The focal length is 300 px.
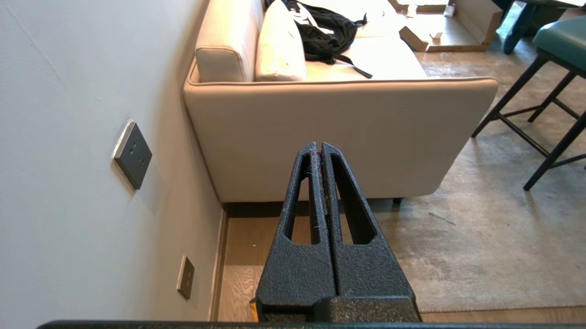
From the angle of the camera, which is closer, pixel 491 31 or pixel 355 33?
pixel 355 33

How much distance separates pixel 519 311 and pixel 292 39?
1.236 metres

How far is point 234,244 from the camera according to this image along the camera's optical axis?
1203 mm

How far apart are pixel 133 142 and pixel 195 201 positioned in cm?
38.7

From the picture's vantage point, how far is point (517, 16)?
7.512ft

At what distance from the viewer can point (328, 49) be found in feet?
4.155

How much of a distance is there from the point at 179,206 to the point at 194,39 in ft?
1.604

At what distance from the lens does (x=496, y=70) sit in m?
1.979

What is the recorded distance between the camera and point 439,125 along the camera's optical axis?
0.874 metres

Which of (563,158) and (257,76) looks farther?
(563,158)

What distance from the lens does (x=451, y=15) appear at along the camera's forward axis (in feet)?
8.030

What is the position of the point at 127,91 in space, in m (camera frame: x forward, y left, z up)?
(0.493, 0.274, 0.130)

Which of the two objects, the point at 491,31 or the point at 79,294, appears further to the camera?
the point at 491,31

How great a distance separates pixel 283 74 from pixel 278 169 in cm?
31.4

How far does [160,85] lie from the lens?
0.625m

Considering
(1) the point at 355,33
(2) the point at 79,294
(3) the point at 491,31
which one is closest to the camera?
(2) the point at 79,294

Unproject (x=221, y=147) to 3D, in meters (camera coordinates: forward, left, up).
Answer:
(0.901, 0.216, 0.067)

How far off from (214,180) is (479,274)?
1038 mm

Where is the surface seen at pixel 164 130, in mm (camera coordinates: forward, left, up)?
(641, 277, 85)

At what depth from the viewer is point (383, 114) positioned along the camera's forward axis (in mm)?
828

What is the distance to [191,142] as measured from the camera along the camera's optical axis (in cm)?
83.0

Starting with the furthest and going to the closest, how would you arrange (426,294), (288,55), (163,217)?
(426,294), (288,55), (163,217)

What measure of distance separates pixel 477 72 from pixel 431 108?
1.503m
